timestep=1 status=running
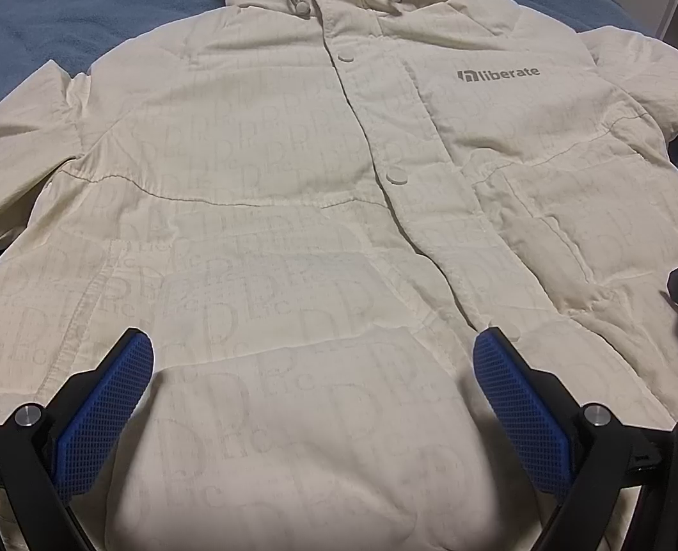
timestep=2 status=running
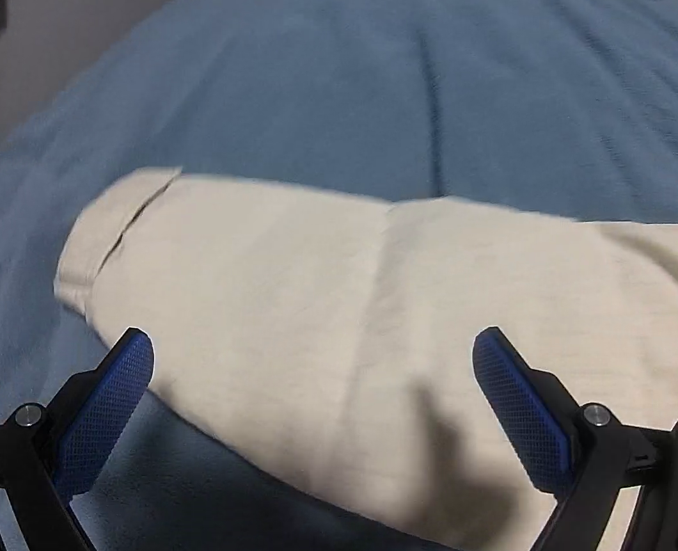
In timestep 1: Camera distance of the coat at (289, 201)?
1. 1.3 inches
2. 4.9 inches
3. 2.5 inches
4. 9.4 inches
4. 9.4 inches
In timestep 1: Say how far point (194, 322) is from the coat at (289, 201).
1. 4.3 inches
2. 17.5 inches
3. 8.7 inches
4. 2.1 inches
1. 4.3 inches
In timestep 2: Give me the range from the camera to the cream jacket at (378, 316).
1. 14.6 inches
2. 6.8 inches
2. 6.8 inches
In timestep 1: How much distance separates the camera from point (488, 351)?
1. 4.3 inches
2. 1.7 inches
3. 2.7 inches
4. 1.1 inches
1. 4.3 inches
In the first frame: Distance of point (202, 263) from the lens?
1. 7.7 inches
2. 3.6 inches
1. 7.7 inches
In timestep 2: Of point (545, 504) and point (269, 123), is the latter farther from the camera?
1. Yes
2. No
1. Yes
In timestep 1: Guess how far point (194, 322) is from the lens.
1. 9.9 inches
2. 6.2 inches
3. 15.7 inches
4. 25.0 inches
2. 6.2 inches
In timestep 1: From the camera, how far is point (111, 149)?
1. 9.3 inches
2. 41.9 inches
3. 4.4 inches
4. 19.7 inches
1. 9.3 inches
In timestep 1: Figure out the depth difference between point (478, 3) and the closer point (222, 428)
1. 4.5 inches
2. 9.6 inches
2. 9.6 inches
